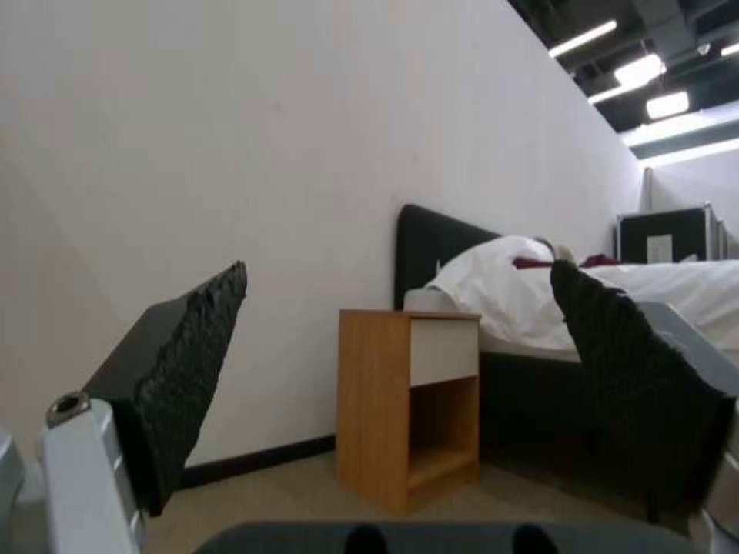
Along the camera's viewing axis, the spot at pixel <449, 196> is 195.7 cm out.
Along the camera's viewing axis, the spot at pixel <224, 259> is 119.7 cm out.
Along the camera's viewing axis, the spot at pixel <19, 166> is 88.6 cm out.
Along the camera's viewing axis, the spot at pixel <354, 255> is 155.6 cm out.
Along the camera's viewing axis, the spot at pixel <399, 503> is 103.3 cm out.
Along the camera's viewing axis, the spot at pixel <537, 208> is 256.7 cm out.
